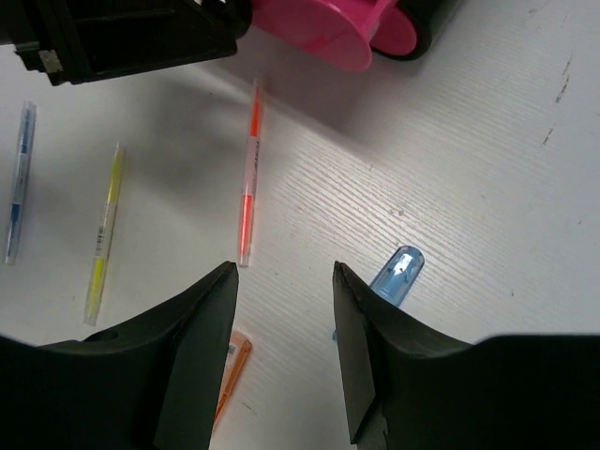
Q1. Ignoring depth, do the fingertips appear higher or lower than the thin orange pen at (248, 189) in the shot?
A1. lower

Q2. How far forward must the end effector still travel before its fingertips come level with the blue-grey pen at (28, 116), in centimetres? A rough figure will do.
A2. 22

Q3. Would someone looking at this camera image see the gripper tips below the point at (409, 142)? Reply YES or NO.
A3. YES

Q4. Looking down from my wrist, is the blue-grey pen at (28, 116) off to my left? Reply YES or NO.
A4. YES

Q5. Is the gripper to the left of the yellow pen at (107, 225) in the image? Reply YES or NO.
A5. NO

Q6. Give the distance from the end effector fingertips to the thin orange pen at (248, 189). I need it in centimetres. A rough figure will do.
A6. 15

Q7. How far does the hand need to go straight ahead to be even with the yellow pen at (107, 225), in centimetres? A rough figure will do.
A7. 11

